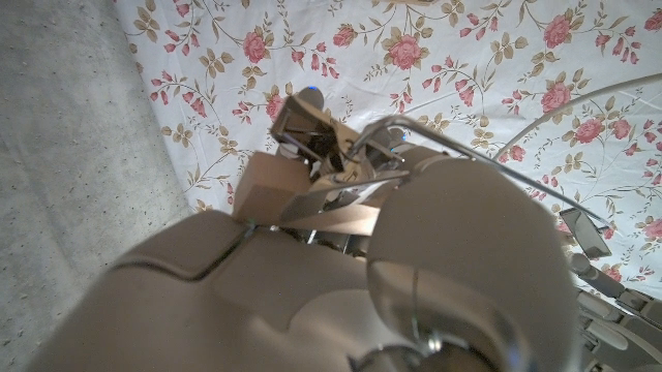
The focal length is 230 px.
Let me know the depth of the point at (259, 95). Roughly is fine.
505 millimetres

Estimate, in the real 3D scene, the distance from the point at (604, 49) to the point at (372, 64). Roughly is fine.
449 millimetres

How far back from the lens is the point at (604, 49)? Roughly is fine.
449 millimetres

